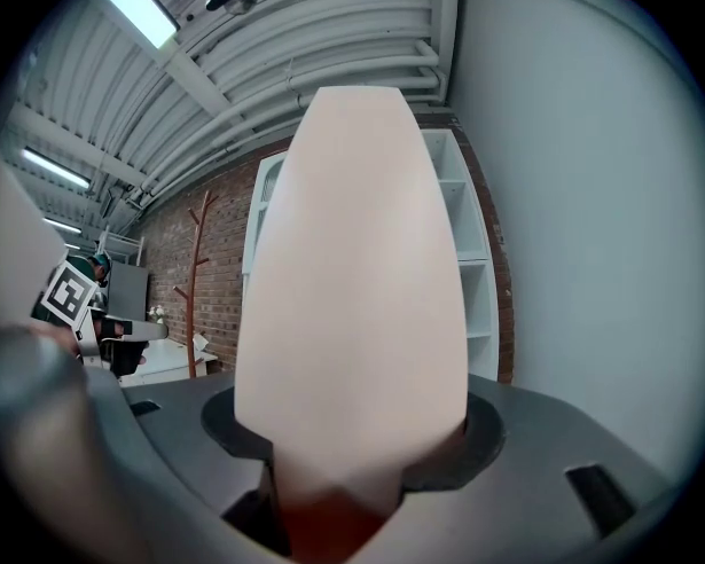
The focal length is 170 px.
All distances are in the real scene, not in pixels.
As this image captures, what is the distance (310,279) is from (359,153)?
0.202 feet

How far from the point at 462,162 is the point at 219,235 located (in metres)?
1.652

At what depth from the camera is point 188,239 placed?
4.149 feet

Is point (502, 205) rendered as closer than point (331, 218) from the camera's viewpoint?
No

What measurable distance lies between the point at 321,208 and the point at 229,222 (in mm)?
1527

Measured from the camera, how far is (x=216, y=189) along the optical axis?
1286mm

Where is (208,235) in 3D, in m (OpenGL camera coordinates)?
(-1.240, 0.399, -1.206)

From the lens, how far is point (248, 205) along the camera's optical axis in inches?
45.30

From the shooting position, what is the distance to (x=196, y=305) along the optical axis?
3.715ft

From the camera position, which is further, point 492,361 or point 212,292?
point 212,292

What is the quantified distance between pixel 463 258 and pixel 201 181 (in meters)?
2.454

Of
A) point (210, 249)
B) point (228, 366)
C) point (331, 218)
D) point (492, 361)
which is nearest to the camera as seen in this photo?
point (331, 218)

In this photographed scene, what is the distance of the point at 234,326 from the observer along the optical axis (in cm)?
102.7

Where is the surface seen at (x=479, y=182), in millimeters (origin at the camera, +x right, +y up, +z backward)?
(779, 602, -839)

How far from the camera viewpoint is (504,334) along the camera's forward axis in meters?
0.734

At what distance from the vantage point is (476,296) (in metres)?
0.582

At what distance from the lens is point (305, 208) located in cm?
6.3
